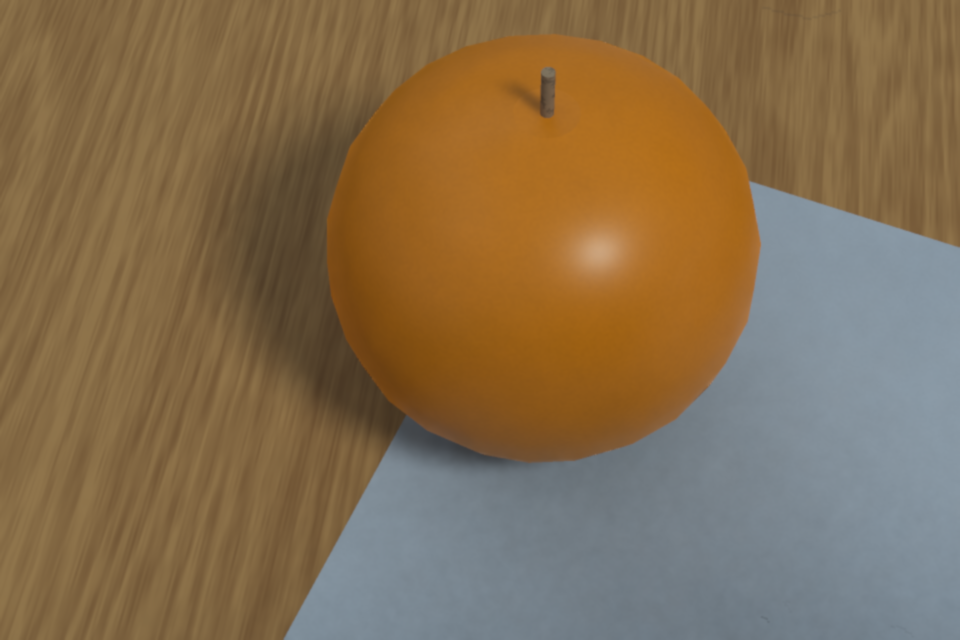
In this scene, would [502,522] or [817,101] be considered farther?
[817,101]

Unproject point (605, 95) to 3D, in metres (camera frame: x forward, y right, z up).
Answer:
(0.319, 0.022, 0.040)

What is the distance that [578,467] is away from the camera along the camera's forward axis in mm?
362

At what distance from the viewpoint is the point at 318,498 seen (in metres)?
0.358

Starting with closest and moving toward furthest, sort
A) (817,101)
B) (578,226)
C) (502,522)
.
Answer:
(578,226) < (502,522) < (817,101)

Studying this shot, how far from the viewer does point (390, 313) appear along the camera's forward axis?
1.044 feet

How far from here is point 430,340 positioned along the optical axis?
0.315 meters

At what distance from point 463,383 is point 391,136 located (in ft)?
0.153

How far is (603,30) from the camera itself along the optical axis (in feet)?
1.427

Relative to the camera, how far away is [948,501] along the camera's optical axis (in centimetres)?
35.6

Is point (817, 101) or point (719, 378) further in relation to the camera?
point (817, 101)

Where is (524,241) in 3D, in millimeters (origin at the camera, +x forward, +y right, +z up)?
(306, 8, 13)

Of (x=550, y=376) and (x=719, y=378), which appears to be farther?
(x=719, y=378)

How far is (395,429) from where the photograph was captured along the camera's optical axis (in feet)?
1.206

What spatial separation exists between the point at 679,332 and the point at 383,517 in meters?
0.076

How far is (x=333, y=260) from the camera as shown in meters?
0.334

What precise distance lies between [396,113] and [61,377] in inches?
3.94

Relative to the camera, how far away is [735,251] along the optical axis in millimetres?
323

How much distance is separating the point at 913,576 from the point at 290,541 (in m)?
0.121

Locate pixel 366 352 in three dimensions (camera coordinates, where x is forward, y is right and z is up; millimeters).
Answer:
(332, -21, -6)

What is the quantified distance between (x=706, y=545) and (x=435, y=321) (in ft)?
0.256

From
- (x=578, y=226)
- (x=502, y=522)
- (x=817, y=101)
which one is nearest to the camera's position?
(x=578, y=226)
